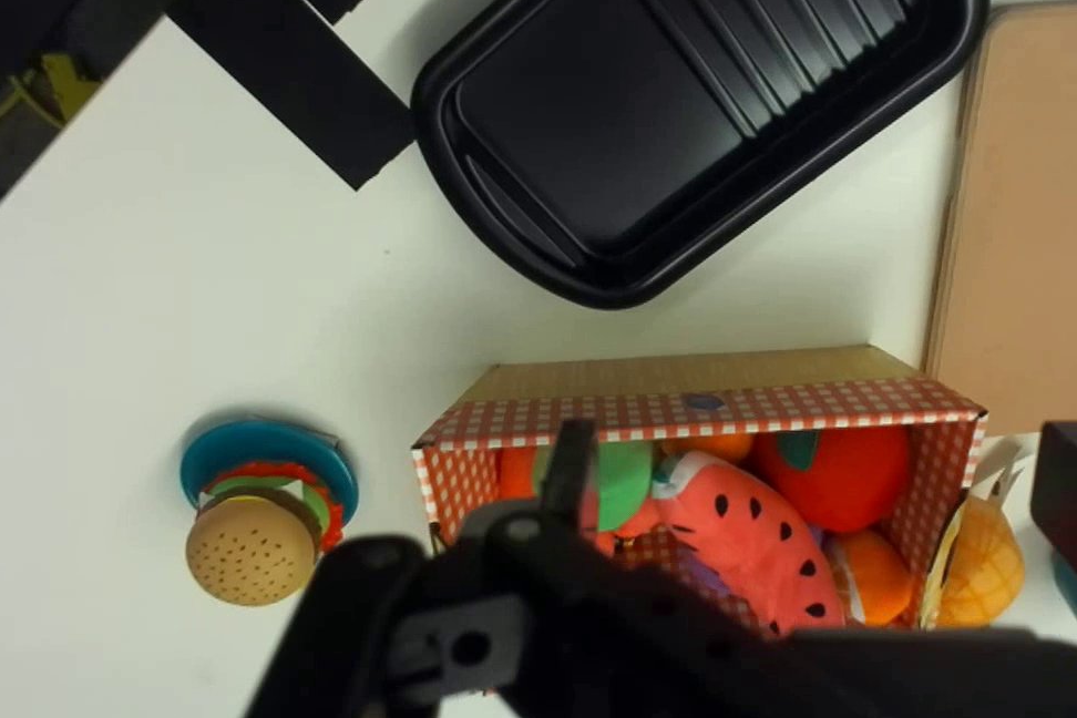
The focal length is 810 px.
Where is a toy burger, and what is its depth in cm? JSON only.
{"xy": [252, 550], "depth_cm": 43.8}
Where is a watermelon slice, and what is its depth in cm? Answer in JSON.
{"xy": [758, 542], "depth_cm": 40.2}
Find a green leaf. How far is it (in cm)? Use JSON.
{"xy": [798, 451], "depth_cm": 41.6}
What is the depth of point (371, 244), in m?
0.419
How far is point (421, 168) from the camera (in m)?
0.402
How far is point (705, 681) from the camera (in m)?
0.081
